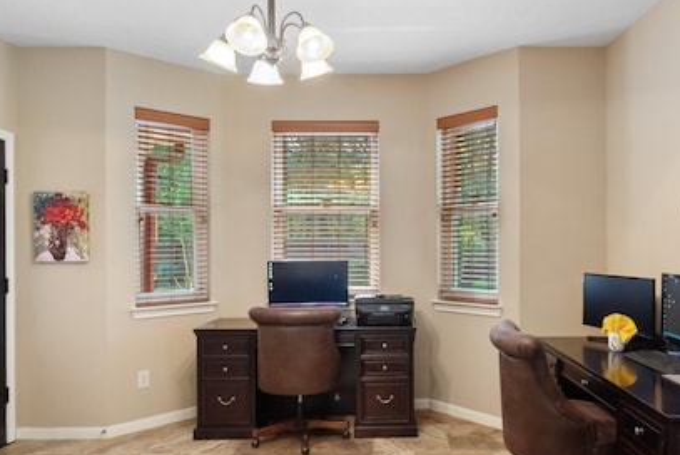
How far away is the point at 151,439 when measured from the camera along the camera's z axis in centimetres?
361

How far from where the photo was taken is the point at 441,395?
152 inches

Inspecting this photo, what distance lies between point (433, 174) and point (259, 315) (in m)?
1.80

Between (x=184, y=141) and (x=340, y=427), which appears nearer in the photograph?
(x=340, y=427)

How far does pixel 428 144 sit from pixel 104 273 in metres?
2.65

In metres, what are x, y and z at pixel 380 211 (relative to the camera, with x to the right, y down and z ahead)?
(0.35, -0.13, 4.07)

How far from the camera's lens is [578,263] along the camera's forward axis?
11.0ft

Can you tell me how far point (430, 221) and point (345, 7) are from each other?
176 cm

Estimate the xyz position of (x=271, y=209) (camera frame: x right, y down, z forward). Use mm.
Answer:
(-549, -140, 4157)

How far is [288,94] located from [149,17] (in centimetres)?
119

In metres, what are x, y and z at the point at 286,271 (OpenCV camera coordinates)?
(-0.40, 0.35, 3.87)

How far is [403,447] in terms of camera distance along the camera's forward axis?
3238 mm

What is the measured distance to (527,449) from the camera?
2073 mm

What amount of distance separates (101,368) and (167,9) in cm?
251

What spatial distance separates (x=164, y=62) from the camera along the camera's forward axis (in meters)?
4.02

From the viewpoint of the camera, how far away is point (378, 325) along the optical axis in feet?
11.7

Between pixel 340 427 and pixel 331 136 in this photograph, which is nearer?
pixel 340 427

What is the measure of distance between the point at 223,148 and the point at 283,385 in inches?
79.6

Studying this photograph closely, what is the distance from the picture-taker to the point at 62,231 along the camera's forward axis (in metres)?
3.74

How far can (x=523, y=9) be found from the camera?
2906 mm
